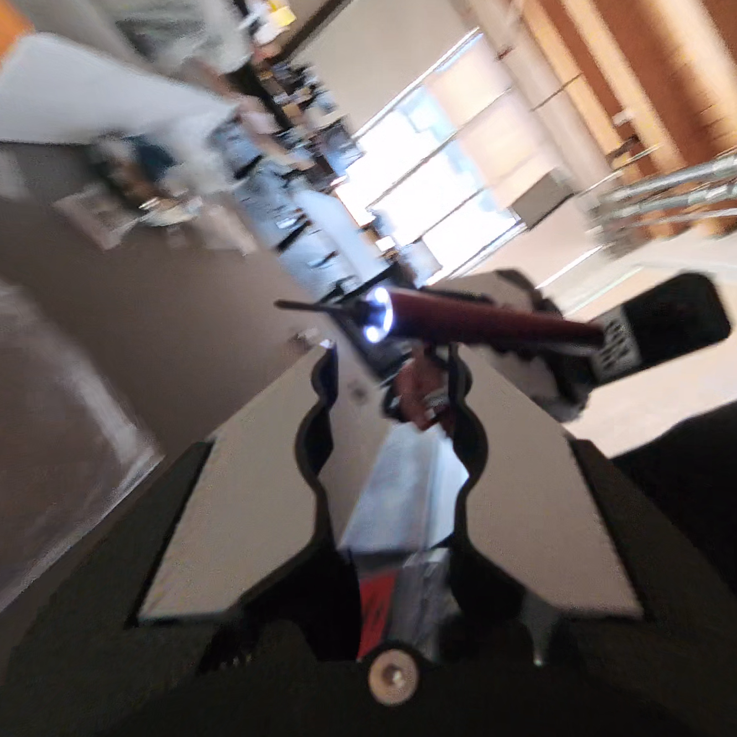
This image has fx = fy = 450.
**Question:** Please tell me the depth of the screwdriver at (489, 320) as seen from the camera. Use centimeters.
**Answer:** ~19.2cm.

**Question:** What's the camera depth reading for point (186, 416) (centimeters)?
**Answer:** ~30.9cm.

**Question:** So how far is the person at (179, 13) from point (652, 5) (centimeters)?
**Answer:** ~449.4cm.

